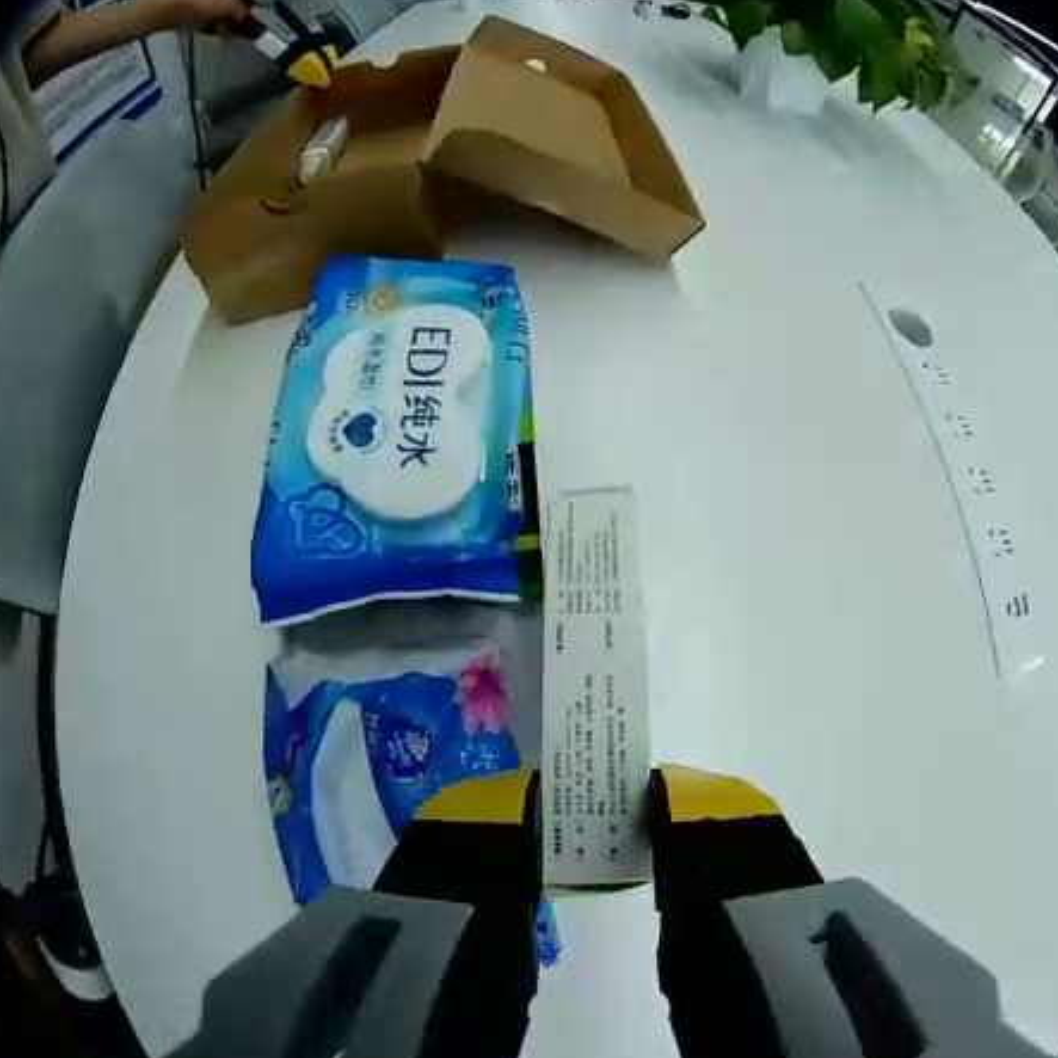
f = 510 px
The long carton — how wide is it in reality? (in millimetres)
About 25 mm
Straight-line distance, the long carton near column 595, row 679 to the table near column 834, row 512? (in millimetres)
About 173 mm
Farther one, the long carton or the table?
The table
